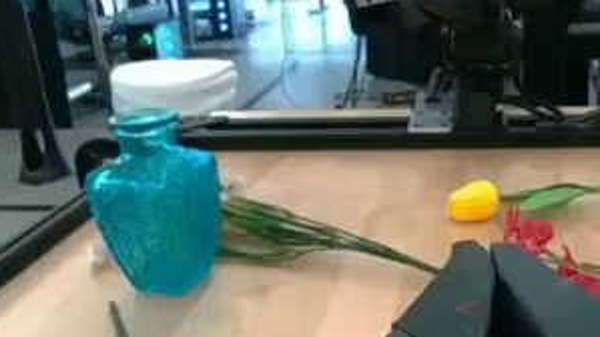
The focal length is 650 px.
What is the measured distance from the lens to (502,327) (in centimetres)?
8.9

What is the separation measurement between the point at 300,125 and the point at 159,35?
171.69 inches

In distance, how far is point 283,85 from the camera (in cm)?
422.1

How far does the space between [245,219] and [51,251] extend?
167mm

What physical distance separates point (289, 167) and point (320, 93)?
3.281 m

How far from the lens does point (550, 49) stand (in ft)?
3.733

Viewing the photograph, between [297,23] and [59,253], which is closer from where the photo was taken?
[59,253]

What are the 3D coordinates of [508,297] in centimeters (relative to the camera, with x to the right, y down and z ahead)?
(2.8, 1.8, 8.5)

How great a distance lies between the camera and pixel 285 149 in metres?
0.793

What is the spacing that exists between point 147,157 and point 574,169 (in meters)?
0.421

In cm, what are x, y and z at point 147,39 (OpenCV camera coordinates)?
(-107.8, -94.6, 505.5)

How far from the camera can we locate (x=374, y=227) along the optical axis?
0.563 m

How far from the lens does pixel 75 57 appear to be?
16.395 ft

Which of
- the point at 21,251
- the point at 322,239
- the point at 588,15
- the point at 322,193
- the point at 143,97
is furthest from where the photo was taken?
the point at 143,97

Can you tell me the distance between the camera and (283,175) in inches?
28.05

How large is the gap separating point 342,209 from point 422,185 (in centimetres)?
9.1

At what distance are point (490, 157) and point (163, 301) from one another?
0.385m

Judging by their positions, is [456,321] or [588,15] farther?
[588,15]

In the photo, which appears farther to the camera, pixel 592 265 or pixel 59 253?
pixel 59 253

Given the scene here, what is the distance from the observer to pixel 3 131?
4.371 meters

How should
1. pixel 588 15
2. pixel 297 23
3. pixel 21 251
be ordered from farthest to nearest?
pixel 297 23 > pixel 588 15 > pixel 21 251

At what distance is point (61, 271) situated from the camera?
551 mm

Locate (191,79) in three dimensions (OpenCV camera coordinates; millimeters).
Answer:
(-379, -325, 2492)
